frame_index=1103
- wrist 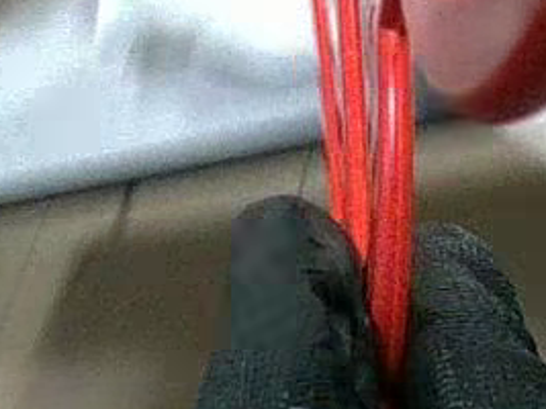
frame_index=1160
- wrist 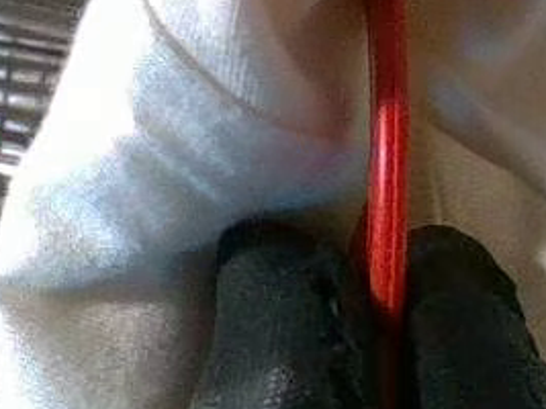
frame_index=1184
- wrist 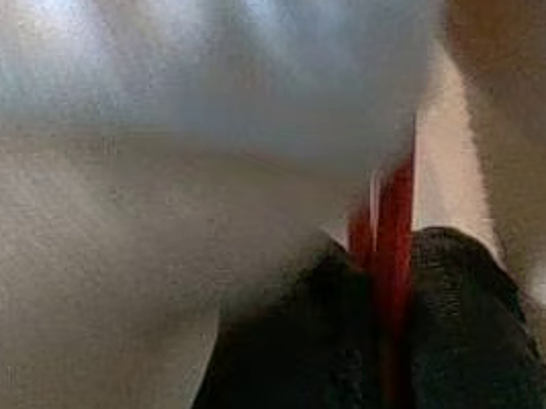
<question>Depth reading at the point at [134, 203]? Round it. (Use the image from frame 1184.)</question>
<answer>6 centimeters.</answer>
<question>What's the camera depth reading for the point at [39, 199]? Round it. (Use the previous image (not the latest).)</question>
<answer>9 centimeters.</answer>
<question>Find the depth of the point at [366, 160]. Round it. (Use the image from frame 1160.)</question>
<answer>9 centimeters.</answer>
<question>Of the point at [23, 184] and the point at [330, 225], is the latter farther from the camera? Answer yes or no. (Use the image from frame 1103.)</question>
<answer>No.</answer>
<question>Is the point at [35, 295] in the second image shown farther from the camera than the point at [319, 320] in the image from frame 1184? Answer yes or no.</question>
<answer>Yes.</answer>
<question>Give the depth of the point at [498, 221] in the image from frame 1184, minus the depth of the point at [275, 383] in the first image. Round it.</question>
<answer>3 centimeters.</answer>
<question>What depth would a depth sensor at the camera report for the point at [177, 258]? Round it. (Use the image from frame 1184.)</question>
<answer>7 centimeters.</answer>
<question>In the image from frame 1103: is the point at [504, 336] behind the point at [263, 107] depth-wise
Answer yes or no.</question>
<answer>No.</answer>
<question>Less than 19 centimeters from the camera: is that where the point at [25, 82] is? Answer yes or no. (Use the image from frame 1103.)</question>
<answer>No.</answer>
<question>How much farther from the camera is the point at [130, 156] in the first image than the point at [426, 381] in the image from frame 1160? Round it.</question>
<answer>21 centimeters.</answer>
